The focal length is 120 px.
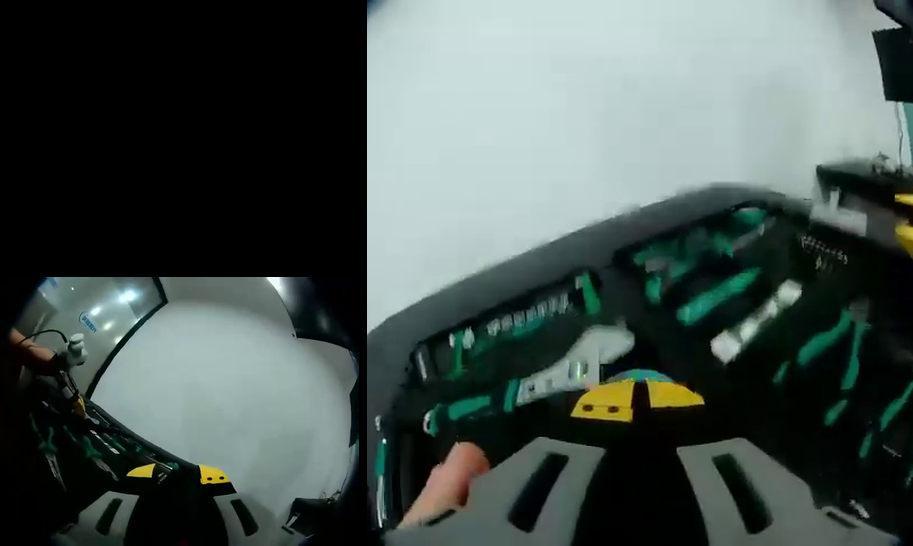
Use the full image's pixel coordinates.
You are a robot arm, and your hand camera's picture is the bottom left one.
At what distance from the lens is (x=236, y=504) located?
0.151 ft

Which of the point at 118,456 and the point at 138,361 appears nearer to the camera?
the point at 118,456

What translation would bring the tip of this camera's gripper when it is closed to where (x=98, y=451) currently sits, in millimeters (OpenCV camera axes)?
(-153, 16, 38)

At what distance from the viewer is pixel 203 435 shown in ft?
2.044

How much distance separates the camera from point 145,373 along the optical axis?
2.671 ft

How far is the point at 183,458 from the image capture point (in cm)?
60.8

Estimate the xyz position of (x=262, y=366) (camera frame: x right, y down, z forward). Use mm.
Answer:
(589, -309, 634)

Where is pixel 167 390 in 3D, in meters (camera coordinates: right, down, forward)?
(-0.070, -0.133, 0.738)

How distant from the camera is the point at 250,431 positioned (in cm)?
57.0

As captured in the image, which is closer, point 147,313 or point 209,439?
point 209,439

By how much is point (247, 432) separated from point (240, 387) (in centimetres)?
27.4

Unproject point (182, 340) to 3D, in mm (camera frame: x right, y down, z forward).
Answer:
(32, -563, 829)

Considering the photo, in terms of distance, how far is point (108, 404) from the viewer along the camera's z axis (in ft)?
2.682

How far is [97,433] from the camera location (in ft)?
0.784

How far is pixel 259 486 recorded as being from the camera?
1.528 ft

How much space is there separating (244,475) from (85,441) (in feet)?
2.329

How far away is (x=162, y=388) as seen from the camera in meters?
0.748

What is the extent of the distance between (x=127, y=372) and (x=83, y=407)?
71.4 centimetres

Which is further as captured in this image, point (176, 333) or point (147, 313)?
point (147, 313)

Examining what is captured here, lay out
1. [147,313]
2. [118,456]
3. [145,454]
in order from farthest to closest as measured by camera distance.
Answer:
[147,313] → [145,454] → [118,456]

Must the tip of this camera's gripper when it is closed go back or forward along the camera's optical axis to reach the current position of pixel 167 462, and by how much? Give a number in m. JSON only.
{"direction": "forward", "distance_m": 0.200}

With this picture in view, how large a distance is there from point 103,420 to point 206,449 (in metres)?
0.513

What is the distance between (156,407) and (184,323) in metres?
0.850

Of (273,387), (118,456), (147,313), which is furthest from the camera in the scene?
(147,313)

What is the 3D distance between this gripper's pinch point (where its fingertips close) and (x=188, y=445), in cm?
51.5

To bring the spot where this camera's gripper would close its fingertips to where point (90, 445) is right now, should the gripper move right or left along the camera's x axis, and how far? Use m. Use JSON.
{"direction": "left", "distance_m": 0.170}

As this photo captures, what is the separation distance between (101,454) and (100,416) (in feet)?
1.041
